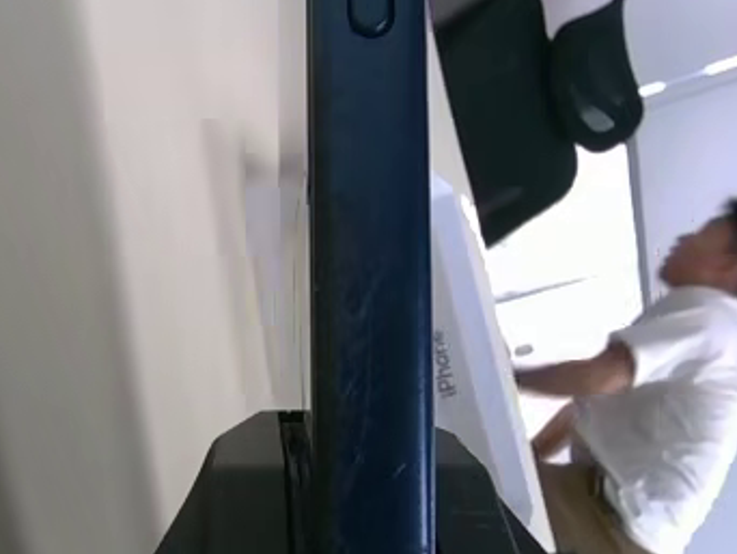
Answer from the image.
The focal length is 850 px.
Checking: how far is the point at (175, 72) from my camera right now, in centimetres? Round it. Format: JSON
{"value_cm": 23}
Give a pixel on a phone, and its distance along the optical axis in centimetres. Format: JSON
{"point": [369, 167], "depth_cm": 7}
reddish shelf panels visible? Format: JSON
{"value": false}
